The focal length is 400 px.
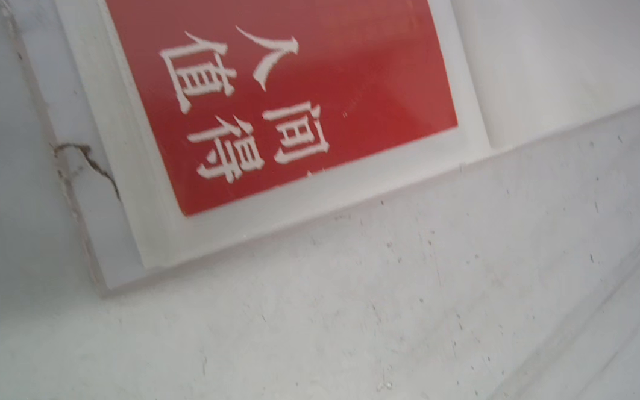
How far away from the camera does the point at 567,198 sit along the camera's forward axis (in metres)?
0.249

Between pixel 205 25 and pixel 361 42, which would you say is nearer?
pixel 205 25

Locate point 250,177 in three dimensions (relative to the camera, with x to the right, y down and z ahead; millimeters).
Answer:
(-29, -8, 174)

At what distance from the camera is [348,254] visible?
0.649 feet

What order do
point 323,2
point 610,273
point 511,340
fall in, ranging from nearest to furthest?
1. point 323,2
2. point 511,340
3. point 610,273

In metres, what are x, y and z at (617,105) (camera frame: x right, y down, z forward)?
(0.192, -0.056, 0.263)

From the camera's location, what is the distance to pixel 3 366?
148 millimetres

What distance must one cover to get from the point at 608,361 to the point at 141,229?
0.937 feet

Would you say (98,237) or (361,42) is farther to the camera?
(361,42)

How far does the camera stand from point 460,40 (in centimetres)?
22.1

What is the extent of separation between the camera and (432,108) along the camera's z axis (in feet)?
0.680

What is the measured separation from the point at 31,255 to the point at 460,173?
0.201m

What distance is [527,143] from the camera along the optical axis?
0.241 meters

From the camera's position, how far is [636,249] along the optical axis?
268mm

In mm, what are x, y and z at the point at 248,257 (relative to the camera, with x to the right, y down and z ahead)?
(-31, 25, 181)

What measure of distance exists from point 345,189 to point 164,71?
89mm

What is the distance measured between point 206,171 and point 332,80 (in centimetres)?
6.9

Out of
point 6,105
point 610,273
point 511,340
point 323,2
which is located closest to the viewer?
point 6,105

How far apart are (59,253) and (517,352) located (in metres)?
0.235

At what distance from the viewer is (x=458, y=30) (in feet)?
0.725

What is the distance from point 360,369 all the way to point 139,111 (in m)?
0.148

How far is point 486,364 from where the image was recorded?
0.219 meters
